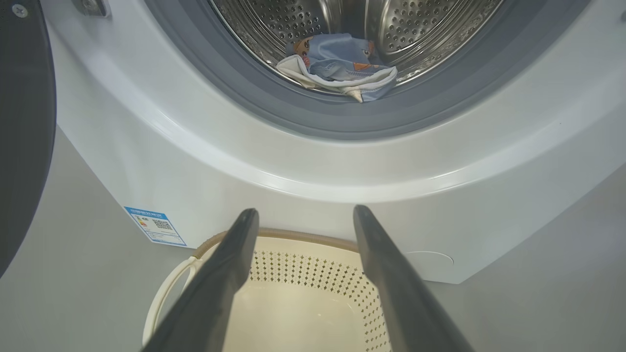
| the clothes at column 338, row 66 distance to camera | 0.271 m |
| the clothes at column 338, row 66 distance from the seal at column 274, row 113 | 0.100 m |
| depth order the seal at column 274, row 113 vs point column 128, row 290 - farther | point column 128, row 290 |
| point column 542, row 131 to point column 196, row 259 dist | 0.388 m |
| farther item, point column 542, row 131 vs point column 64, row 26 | point column 542, row 131 |
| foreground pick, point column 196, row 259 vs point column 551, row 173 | point column 551, row 173 |
